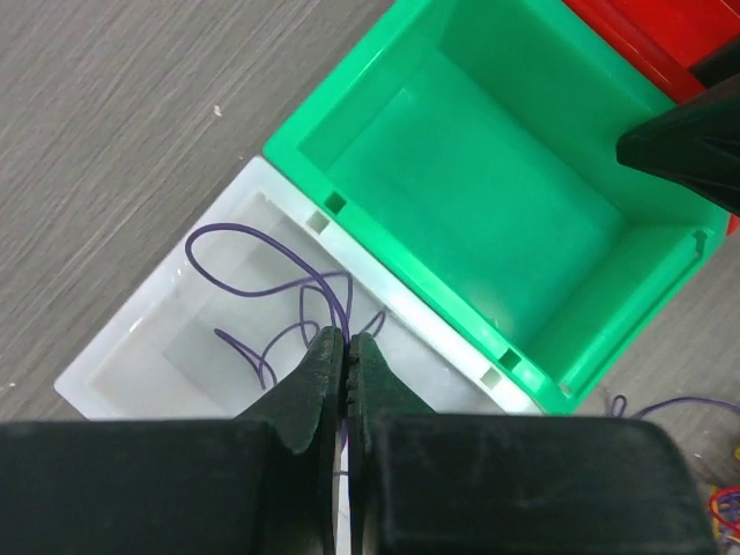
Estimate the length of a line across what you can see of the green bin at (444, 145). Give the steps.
Physical size ≈ 16.7 cm
Edge pixels: (365, 36), (662, 305)
Apparent size = √((662 − 365)² + (305 − 36)²) = 401 px
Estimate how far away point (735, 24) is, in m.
0.26
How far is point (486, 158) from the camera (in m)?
0.26
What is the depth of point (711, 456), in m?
0.27
